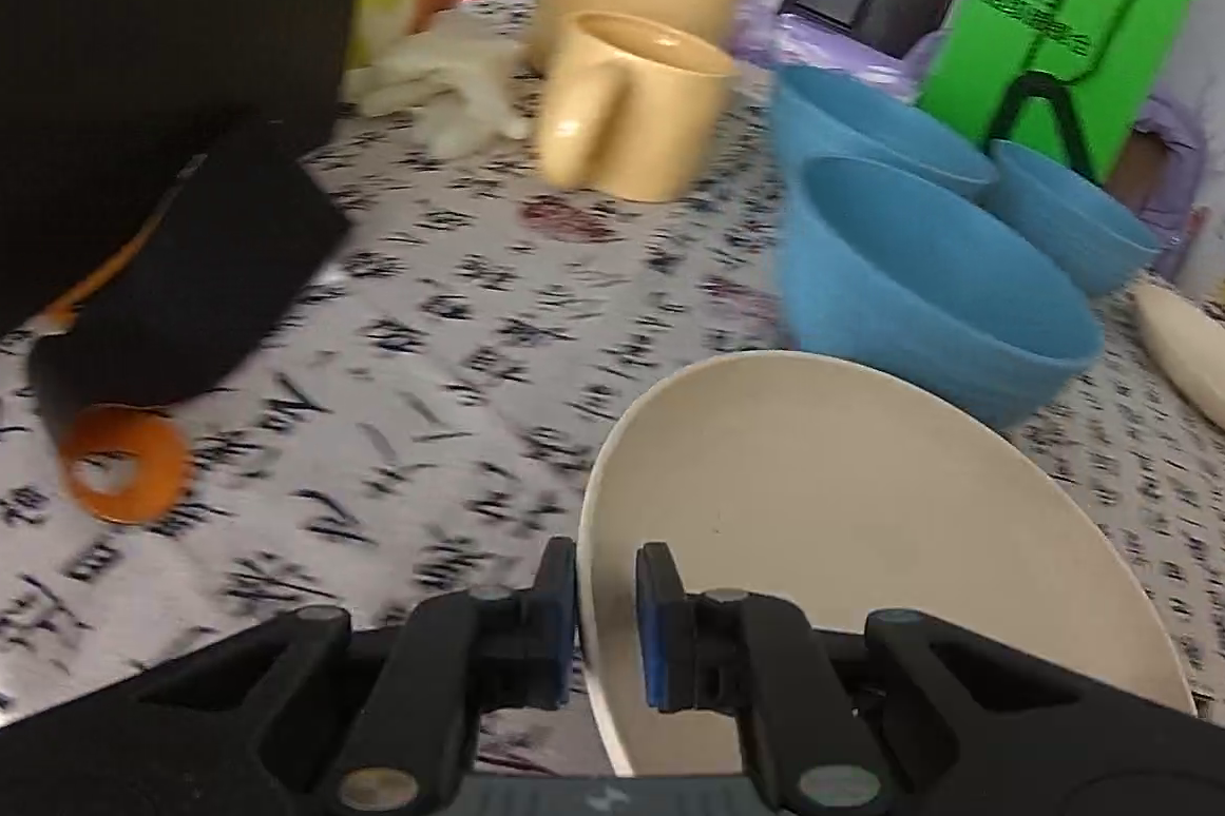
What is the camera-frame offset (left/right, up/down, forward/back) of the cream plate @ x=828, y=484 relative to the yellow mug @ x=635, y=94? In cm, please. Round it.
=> Right 5 cm / down 16 cm / back 14 cm.
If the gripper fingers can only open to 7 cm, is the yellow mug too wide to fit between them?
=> Yes.
